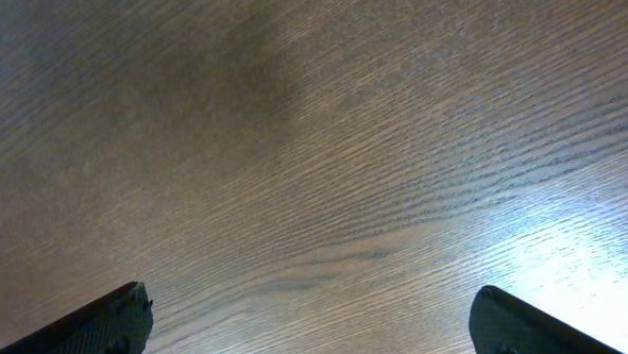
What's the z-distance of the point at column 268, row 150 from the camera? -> About 21.0 centimetres from the camera.
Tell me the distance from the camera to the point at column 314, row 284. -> About 22.0 centimetres from the camera.
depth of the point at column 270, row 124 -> Somewhere near 20.7 centimetres.
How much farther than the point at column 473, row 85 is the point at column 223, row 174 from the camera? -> Roughly 3.3 centimetres farther from the camera.
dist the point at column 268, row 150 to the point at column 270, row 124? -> Just about 1.5 centimetres.
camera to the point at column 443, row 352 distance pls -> Close to 21.4 centimetres.
